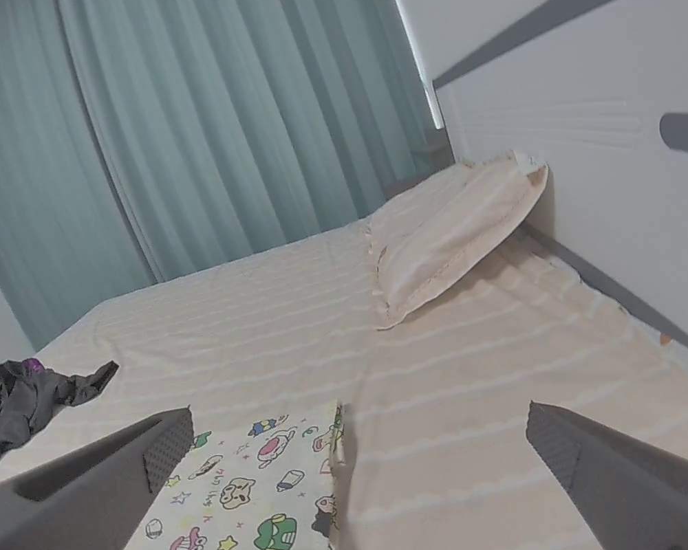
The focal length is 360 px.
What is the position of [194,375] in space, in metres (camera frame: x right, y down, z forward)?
(-0.324, 0.221, 0.736)

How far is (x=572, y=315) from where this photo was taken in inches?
19.23

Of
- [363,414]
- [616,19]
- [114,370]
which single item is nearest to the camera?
[616,19]

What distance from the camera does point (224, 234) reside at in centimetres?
187.6

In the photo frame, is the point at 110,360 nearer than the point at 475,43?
No

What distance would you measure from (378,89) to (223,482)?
170.1 cm

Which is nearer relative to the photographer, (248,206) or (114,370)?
(114,370)

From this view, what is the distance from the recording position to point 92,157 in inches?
67.73

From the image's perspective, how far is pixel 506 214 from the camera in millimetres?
629

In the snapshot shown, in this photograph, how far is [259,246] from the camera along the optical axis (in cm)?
188.7

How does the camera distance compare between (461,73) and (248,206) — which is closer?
(461,73)

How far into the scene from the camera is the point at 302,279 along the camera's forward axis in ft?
3.51

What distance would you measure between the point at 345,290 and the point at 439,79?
856 millimetres

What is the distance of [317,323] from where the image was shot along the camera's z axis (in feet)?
2.54

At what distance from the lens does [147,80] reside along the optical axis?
5.125ft

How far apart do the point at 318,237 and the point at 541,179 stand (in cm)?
98.0

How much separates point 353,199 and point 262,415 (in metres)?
1.41

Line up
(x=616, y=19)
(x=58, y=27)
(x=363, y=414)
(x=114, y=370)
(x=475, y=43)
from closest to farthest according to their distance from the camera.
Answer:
1. (x=616, y=19)
2. (x=363, y=414)
3. (x=475, y=43)
4. (x=114, y=370)
5. (x=58, y=27)

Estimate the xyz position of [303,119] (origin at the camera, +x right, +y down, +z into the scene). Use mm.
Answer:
(-203, -752, 1633)

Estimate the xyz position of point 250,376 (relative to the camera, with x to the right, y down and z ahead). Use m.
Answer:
(-0.179, 0.196, 0.667)

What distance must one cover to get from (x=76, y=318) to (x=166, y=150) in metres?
1.40

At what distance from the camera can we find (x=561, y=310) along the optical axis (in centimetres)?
50.9

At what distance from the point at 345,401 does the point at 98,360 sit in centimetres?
90.3
